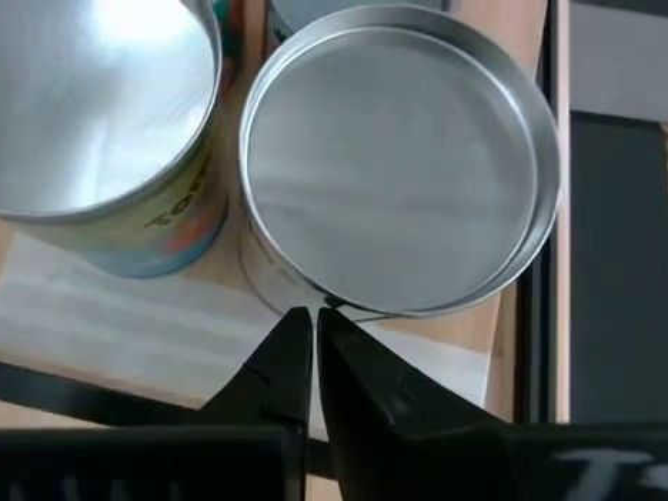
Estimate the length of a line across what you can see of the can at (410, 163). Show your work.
True size ≈ 8.6 cm
Edges: (240, 163), (558, 163)
Size in pixels = 558 - 240 = 318 px
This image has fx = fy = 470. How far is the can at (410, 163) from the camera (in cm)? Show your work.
Distance = focal length * true size / size in pixels = 470 * 8.6 / 318 = 12.7 cm
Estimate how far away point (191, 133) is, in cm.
9.6
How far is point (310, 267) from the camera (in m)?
0.12
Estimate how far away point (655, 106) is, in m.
1.33
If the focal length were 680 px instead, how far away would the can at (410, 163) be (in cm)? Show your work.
Distance = focal length * true size / size in pixels = 680 * 8.6 / 318 = 18.4 cm
